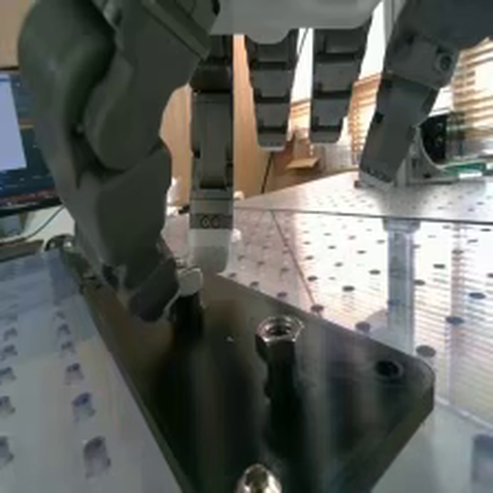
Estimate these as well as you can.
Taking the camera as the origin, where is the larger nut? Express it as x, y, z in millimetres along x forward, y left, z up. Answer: (83, -7, -19)
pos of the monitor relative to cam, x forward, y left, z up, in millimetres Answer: (891, 662, 144)
